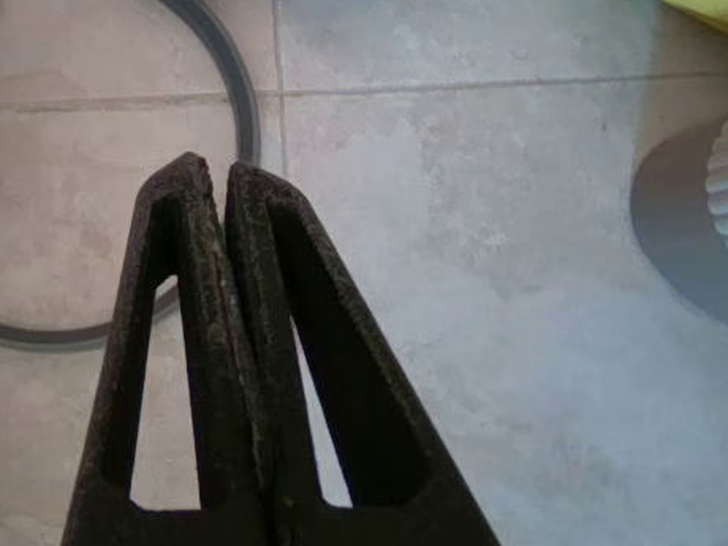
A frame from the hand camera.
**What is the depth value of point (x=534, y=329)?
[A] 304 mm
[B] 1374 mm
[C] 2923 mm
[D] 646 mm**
[D]

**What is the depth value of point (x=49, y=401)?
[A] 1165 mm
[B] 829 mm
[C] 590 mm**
[C]

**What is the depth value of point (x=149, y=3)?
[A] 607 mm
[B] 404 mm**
[A]

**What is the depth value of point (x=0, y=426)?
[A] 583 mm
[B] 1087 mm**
[A]

